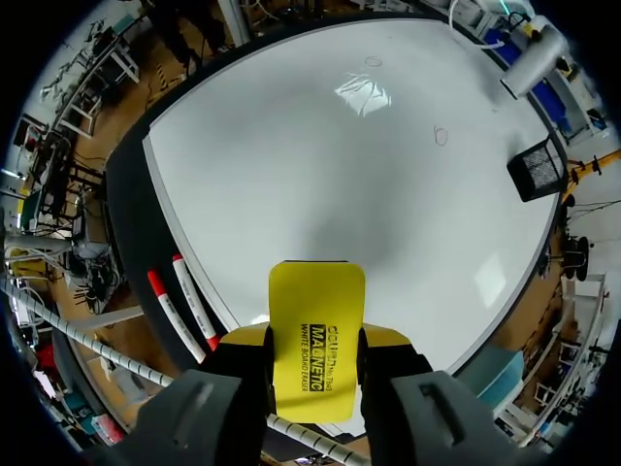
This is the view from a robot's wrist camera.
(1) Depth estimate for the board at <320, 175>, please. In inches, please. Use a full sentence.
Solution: From the lens, the board at <320, 175> is about 8.3 inches away.
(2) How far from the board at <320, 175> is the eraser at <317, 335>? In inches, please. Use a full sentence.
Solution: The actual distance between the eraser at <317, 335> and the board at <320, 175> is close to 6.5 inches.
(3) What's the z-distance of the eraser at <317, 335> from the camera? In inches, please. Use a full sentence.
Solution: Along the camera's viewing axis, the eraser at <317, 335> is 3.6 inches out.
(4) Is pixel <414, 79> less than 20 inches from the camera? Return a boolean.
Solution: true
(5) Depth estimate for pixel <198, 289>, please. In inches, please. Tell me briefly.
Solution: Pixel <198, 289> is at a depth of 8.1 inches.
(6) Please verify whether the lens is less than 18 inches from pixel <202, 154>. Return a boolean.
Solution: true
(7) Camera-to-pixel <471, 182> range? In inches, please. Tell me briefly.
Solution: Along the camera's viewing axis, pixel <471, 182> is 8.2 inches out.
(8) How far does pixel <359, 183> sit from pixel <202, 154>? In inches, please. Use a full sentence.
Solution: In the real scene, pixel <202, 154> and pixel <359, 183> are separated by 7.8 inches, point to point.
